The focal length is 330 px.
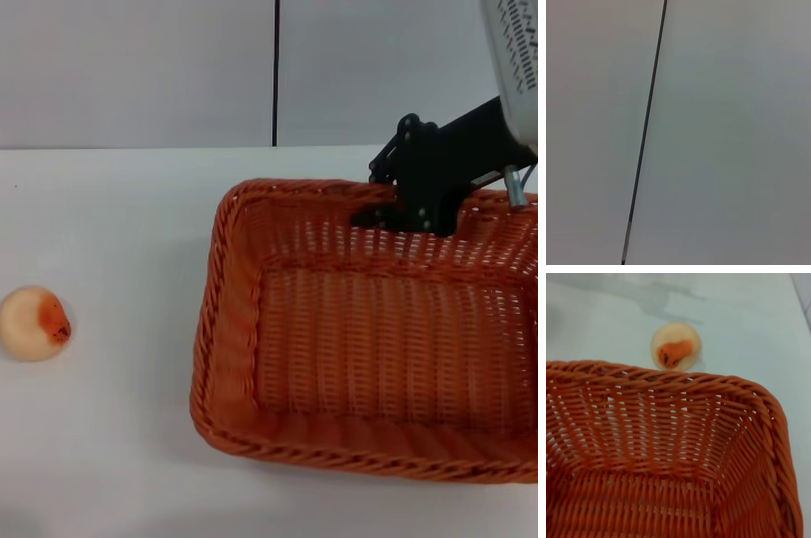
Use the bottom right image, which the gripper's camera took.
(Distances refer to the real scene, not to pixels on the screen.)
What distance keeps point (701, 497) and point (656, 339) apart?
0.18 m

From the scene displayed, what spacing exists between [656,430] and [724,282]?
346 millimetres

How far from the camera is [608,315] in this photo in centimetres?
45.0

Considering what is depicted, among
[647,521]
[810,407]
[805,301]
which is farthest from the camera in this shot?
[805,301]

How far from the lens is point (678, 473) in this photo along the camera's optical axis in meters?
0.32

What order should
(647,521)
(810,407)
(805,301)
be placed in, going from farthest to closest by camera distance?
(805,301)
(810,407)
(647,521)

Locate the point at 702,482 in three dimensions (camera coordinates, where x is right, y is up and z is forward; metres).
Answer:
(0.023, -0.075, 0.324)

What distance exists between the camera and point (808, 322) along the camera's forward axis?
523mm

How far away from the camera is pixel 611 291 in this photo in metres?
0.48

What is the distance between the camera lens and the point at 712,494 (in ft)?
1.03

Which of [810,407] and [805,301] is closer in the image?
[810,407]

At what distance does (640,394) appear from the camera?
0.26 m

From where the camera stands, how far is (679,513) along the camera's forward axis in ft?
1.00

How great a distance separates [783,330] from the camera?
49.4cm

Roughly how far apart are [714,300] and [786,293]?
0.14 meters

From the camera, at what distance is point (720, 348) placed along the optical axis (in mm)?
441

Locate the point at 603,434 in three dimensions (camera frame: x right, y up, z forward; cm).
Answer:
(-6.6, -2.5, 29.6)

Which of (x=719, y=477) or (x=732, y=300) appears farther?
(x=732, y=300)

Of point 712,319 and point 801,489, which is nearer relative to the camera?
point 801,489

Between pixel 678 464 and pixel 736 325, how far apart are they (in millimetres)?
249

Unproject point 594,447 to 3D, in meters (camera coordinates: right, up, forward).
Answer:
(-0.076, -0.038, 0.307)

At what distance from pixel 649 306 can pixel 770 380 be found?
197 mm

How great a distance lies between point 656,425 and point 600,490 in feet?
0.28
